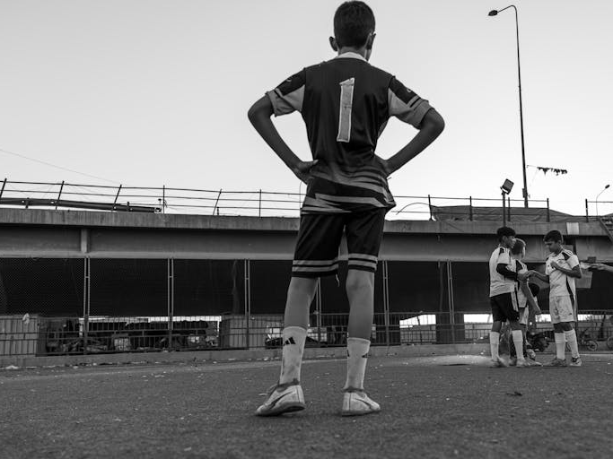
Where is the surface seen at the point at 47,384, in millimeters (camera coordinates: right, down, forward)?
(-3339, 1996, 8906)

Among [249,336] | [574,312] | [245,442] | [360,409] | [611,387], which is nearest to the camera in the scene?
[245,442]

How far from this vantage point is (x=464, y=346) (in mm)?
22688

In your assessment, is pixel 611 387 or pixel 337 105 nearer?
pixel 337 105

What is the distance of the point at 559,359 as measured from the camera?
10.1m

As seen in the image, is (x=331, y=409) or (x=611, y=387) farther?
(x=611, y=387)

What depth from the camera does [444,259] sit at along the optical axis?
28.7 m

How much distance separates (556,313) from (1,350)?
1665cm

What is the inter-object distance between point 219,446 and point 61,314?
30.6 m

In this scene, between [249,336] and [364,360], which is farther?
[249,336]

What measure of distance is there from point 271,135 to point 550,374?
5.08 m

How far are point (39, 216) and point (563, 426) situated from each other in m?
24.0

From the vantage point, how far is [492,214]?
30.7 metres

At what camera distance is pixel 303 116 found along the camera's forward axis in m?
3.97

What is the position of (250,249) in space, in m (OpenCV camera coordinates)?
(-2.21, 0.80, 27.24)

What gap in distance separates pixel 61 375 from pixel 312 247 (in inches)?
396

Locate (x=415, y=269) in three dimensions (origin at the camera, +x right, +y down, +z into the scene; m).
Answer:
(4.79, 1.76, 29.73)

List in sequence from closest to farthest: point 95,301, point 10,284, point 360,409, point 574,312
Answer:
point 360,409 < point 574,312 < point 10,284 < point 95,301

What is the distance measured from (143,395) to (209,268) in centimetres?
2034

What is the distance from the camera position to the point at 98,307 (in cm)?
3684

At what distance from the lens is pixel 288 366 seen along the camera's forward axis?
11.7ft

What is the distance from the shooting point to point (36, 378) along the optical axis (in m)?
11.1

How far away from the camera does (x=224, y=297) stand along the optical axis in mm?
30994
